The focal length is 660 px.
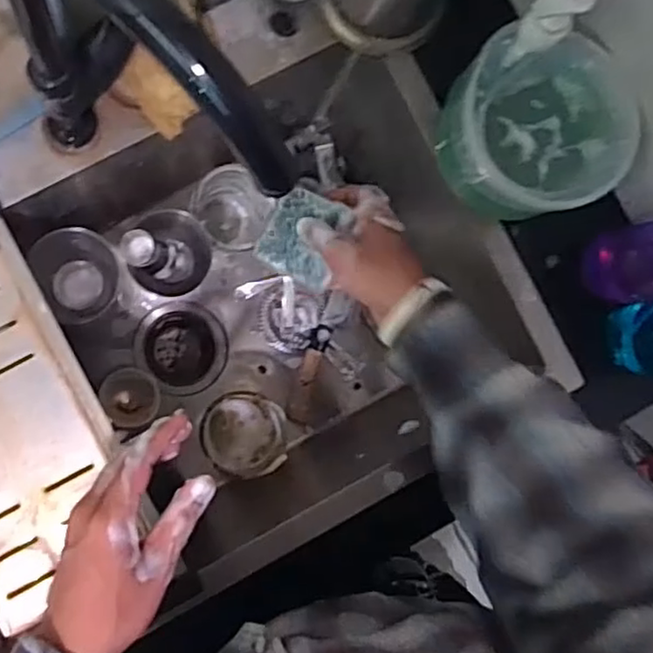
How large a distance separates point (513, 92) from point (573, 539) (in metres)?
0.389

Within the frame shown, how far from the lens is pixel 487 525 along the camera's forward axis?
0.476 meters

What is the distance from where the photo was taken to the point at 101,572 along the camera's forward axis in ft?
1.244

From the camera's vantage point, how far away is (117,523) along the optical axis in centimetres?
38.3

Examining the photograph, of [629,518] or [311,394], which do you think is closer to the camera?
[629,518]

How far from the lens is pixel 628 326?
64.0 centimetres

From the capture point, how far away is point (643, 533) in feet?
1.340

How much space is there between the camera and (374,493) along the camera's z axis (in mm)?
597

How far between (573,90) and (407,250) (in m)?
0.211

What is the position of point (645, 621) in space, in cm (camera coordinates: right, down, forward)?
(15.9, 15.3, 37.3)

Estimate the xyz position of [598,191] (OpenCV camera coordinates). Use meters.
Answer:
(0.206, -0.106, 0.570)

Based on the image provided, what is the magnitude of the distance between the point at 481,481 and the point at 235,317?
393 millimetres

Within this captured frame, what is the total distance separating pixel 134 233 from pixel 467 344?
32.9cm

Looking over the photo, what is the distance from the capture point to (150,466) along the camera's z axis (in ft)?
1.347

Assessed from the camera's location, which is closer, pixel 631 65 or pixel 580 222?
pixel 631 65

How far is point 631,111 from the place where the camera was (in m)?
0.593

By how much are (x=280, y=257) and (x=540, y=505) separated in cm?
29.1

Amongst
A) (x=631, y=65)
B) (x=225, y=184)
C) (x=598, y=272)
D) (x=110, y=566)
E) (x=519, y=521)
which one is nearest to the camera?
(x=110, y=566)

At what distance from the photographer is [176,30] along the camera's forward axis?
0.801 ft

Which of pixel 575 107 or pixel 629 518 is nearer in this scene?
pixel 629 518

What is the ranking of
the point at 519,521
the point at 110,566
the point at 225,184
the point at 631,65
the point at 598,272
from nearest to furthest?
the point at 110,566 → the point at 519,521 → the point at 631,65 → the point at 598,272 → the point at 225,184

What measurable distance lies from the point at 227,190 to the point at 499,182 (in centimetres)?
31.5

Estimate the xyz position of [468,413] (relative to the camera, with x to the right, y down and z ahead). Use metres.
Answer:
(0.090, 0.060, 0.473)
